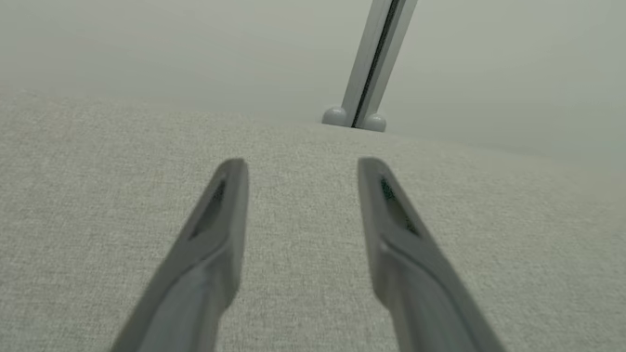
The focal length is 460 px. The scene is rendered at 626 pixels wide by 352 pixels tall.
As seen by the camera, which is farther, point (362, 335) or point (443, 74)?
point (443, 74)

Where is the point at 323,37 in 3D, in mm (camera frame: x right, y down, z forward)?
(17, -212, 682)

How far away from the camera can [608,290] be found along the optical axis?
0.30 m

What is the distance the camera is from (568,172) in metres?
0.47

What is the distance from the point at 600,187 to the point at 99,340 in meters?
0.46

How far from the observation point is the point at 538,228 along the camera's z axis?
1.124 feet

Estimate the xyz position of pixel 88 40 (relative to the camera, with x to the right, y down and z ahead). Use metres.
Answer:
(-0.325, -0.197, 0.643)

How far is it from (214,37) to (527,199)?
0.49 meters

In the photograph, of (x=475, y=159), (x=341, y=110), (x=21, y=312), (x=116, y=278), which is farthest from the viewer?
(x=341, y=110)

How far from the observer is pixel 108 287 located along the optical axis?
0.715ft

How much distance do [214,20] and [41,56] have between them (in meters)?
0.26

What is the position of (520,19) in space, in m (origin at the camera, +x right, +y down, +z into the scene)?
(0.332, -0.249, 0.701)

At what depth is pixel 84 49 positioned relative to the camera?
0.65 m

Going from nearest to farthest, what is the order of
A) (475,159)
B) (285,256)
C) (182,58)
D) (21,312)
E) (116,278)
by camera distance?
1. (21,312)
2. (116,278)
3. (285,256)
4. (475,159)
5. (182,58)

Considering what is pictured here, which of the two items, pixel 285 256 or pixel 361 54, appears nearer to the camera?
pixel 285 256

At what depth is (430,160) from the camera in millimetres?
405

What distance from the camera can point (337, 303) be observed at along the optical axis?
24.0 cm

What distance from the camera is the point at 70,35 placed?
0.64 meters

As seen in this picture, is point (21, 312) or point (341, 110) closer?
point (21, 312)

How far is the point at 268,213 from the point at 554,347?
0.18 meters

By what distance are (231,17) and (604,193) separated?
20.39 inches

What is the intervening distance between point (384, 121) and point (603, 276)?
494 mm

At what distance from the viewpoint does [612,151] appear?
0.87m
